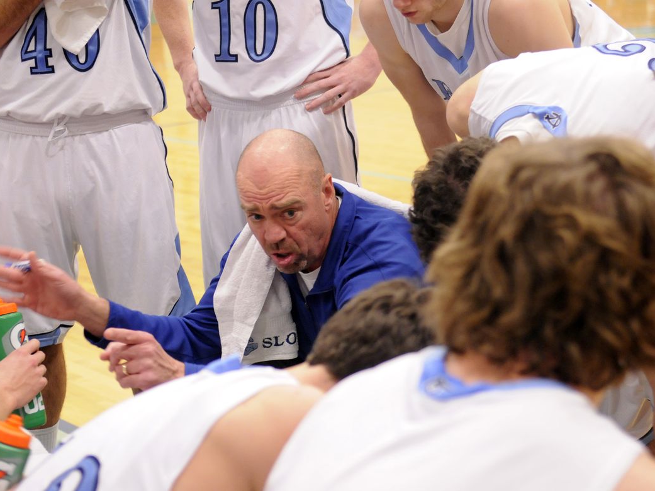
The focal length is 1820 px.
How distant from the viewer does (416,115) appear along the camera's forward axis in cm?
565

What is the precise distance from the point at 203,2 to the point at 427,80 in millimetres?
879

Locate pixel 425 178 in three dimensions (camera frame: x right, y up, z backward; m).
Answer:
(0.20, 0.14, -3.72)

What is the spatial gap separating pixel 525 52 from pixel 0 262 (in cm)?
212

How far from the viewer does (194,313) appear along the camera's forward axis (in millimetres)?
4710

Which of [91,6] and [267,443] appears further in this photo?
[91,6]

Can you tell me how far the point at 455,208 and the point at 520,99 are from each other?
0.26 meters

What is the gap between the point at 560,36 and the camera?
14.2ft

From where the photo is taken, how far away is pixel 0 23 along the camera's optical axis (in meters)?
5.25

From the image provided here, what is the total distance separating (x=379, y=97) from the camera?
17.7 meters

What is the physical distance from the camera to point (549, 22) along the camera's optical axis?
4.28m

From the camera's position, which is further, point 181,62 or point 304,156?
point 181,62

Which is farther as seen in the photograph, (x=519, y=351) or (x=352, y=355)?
(x=352, y=355)

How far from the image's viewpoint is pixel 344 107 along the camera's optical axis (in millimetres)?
6039

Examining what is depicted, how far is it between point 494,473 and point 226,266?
3.03 metres

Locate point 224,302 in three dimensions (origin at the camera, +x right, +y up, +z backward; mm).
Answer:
(-259, -142, -4573)

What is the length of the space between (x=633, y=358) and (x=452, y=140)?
3.80 m

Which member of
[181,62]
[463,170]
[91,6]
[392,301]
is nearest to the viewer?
[392,301]

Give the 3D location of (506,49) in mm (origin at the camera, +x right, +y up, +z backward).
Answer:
(445, 486, -4529)

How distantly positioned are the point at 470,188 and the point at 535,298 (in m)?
0.24

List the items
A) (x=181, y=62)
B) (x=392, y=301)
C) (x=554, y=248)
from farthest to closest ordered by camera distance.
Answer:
(x=181, y=62) > (x=392, y=301) > (x=554, y=248)

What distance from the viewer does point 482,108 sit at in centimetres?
368

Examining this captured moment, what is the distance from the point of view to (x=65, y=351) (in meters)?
7.53
